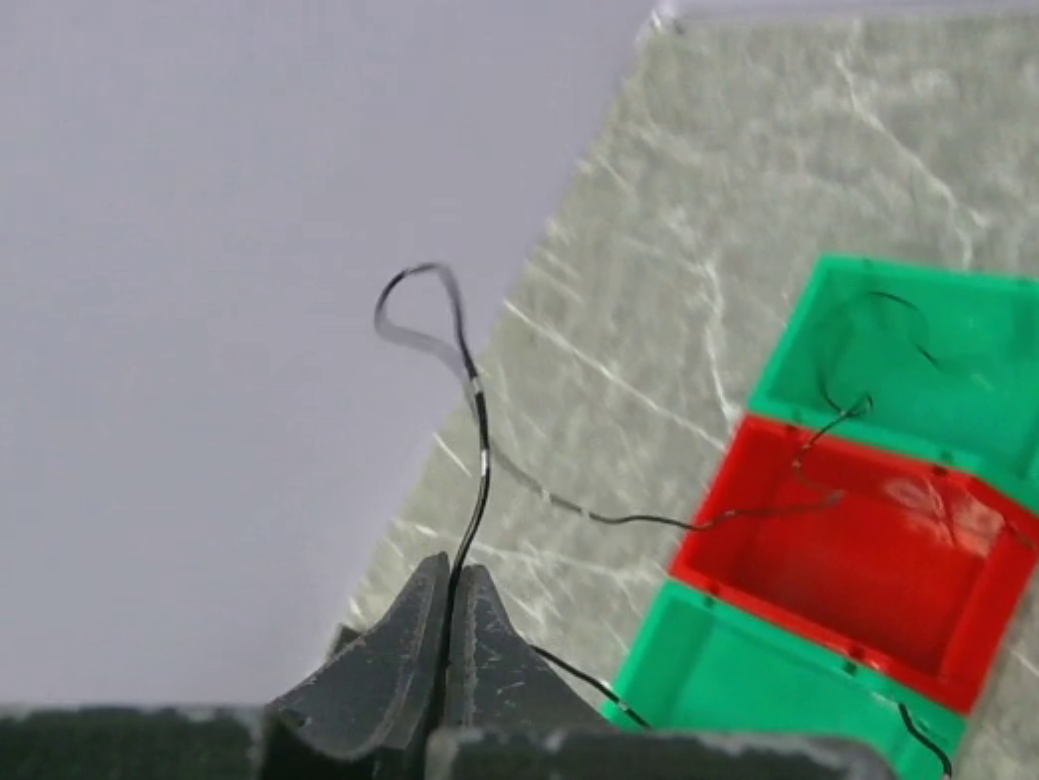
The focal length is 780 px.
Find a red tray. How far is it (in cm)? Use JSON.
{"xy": [902, 566], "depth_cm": 49.8}
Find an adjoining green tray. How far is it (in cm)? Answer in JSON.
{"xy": [986, 373], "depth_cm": 50.9}
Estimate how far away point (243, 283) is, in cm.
58.2
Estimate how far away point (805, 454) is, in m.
0.503
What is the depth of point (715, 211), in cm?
67.5
